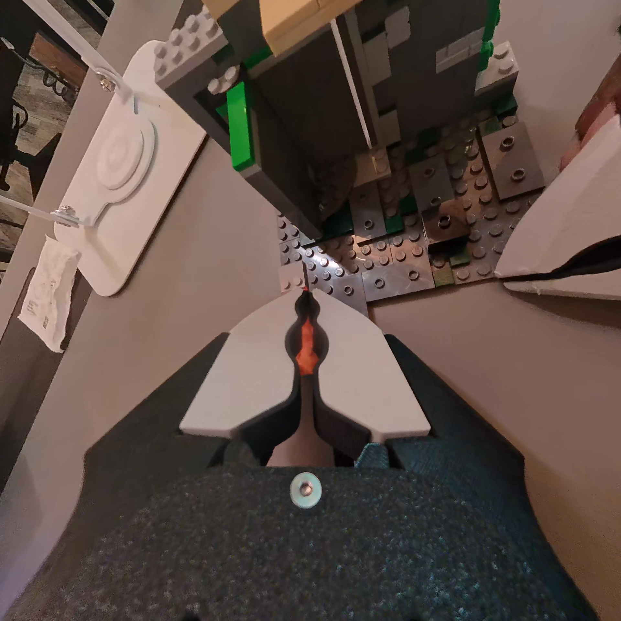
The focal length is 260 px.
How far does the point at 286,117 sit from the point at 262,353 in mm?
105

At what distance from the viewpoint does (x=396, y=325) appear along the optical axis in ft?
0.429

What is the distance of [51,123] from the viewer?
209.3 centimetres

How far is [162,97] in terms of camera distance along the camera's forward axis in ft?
0.777

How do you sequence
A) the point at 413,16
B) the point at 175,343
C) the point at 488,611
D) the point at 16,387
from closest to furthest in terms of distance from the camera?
the point at 488,611, the point at 413,16, the point at 175,343, the point at 16,387

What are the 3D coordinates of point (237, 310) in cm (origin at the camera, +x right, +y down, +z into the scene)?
(-4.8, 0.0, 17.4)

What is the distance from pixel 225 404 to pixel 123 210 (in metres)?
0.253

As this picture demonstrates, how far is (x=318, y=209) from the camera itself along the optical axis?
5.71 inches

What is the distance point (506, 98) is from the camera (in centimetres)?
11.7

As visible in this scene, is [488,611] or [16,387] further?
[16,387]

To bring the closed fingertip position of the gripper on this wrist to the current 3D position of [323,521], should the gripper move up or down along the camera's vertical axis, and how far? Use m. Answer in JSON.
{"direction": "down", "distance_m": 0.046}

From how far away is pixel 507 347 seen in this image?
111 millimetres

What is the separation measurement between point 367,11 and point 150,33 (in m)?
0.321

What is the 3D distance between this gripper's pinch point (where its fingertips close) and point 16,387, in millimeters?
358

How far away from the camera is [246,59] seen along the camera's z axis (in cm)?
9.3

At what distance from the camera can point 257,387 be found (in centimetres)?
7.4

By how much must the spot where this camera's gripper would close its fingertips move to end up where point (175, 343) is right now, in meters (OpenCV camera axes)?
(-0.099, 0.034, 0.050)

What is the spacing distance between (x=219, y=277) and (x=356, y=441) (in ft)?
0.496

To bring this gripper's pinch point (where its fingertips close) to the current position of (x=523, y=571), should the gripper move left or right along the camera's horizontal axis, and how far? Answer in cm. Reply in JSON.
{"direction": "right", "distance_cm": 3.4}

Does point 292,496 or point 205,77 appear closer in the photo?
point 292,496

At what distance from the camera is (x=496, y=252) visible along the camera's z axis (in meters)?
0.114

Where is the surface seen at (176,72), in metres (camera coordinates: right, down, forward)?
(-0.048, -0.086, 0.094)

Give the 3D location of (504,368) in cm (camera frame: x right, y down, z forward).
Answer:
(8.2, 2.4, 11.0)

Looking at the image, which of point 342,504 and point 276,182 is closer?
point 342,504

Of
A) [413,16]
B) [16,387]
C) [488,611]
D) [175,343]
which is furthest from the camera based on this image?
[16,387]

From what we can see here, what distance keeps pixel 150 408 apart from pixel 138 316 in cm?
18.0

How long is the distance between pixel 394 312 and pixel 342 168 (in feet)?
0.278
